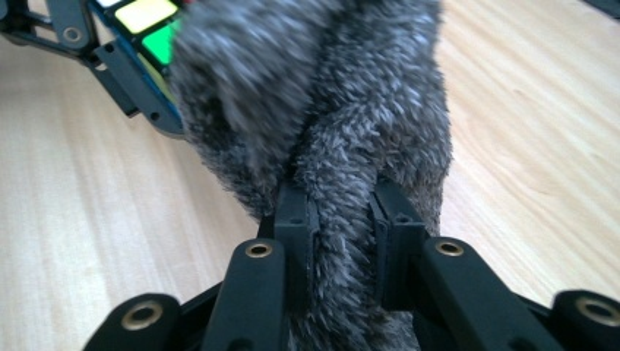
Q1. From where this photo was taken, how far away is the point at <334, 18>?
A1. around 3.3 in

Q2. checking depth order, the point at <70, 223> or the furry grey cloth at <351, 146> nearer the camera?
A2. the furry grey cloth at <351, 146>

Q3. Find the depth of the point at <205, 259>.
A3. around 7.2 in

Q4. Find the distance between the point at <297, 281> and the camera.
A4. around 2.9 in

Q5. The point at <408, 78> — depth?
A5. around 3.3 in

Q6. What is the distance between the camera and the point at <322, 303>?
A6. around 3.2 in

